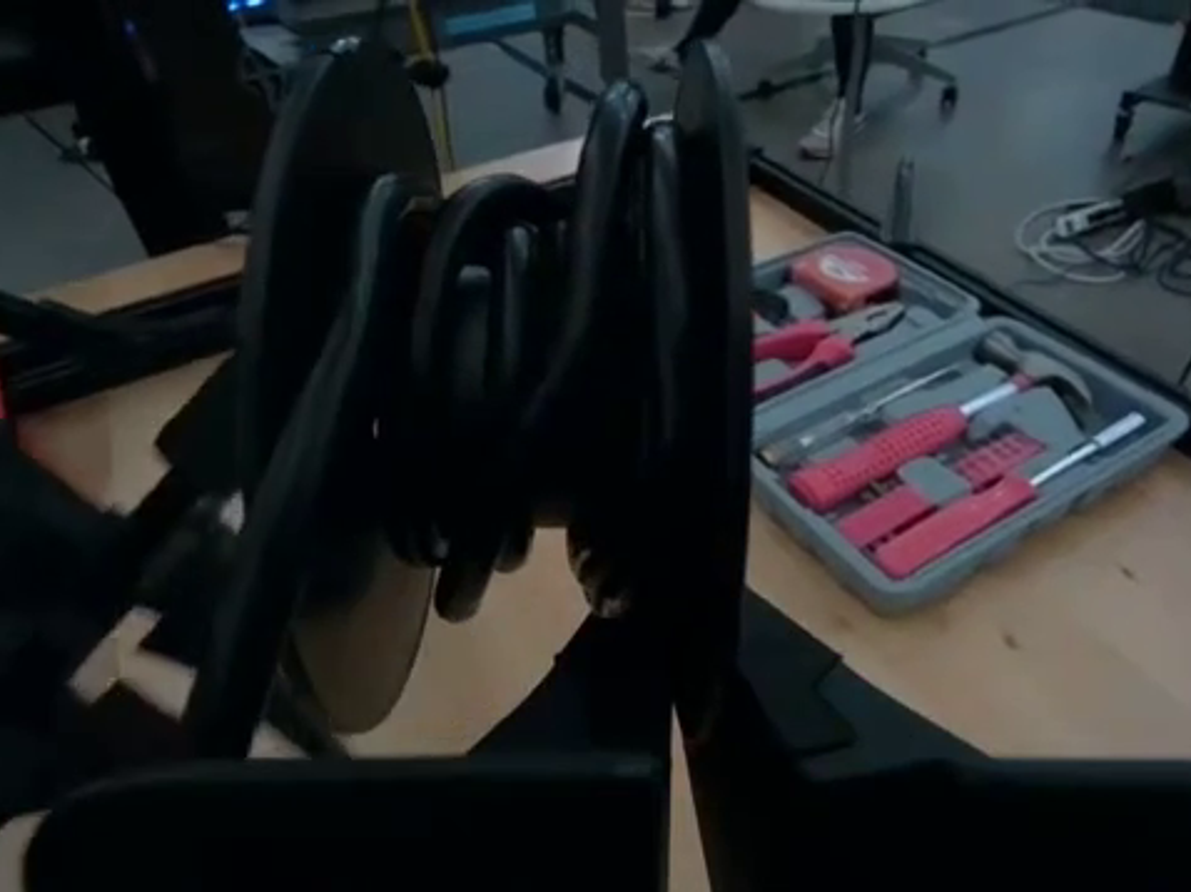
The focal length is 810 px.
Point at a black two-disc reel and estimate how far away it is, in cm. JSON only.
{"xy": [494, 335], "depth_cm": 9.4}
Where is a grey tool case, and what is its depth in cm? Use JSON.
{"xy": [1035, 424], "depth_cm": 41.6}
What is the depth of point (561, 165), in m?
0.729
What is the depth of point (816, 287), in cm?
52.2
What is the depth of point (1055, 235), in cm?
212.4
